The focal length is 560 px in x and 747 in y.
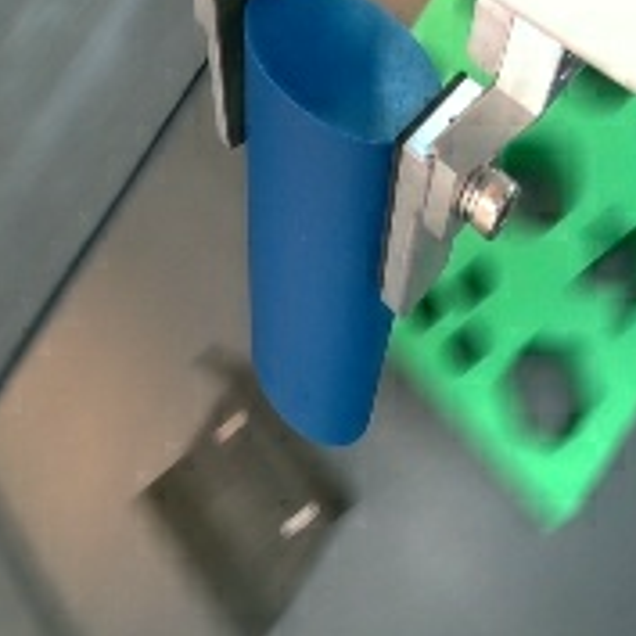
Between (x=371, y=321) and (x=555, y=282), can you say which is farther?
(x=555, y=282)

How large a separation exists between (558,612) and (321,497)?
0.17m

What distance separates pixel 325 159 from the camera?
0.12 m

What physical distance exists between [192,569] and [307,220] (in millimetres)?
322

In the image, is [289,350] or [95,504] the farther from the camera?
[95,504]

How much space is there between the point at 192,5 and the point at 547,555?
426 millimetres

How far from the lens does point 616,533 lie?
377mm

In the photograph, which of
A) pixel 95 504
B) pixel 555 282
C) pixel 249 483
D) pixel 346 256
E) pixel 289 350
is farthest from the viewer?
pixel 95 504

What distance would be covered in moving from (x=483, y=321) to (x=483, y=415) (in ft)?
0.15

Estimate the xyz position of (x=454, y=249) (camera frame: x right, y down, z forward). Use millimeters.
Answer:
(91, -34, 376)

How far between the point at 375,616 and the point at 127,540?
0.20 meters

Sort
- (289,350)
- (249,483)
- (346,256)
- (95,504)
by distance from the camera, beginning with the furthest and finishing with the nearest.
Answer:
(95,504)
(249,483)
(289,350)
(346,256)

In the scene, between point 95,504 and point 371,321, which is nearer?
point 371,321

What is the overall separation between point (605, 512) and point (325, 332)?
0.31 m

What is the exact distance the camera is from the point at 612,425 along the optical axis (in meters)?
0.34

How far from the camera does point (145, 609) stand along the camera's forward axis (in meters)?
0.44

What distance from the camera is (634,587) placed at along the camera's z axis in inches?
14.60

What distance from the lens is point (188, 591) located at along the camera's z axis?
438 millimetres

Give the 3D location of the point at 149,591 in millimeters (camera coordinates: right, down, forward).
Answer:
(-135, 163, 445)

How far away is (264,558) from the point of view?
16.56 inches

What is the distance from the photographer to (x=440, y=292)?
37.6 cm

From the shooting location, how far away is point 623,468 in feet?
1.25

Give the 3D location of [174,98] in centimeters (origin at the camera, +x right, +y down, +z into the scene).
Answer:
(-12.7, -14.6, 48.8)
